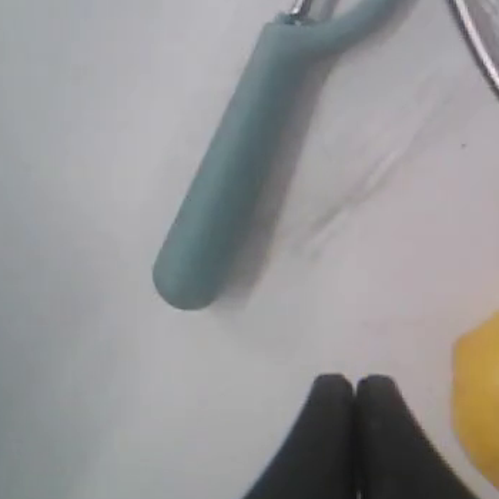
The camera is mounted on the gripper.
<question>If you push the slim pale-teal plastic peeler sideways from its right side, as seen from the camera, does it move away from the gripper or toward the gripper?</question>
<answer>Away from the gripper.</answer>
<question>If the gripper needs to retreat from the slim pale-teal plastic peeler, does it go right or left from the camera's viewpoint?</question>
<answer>Right.</answer>
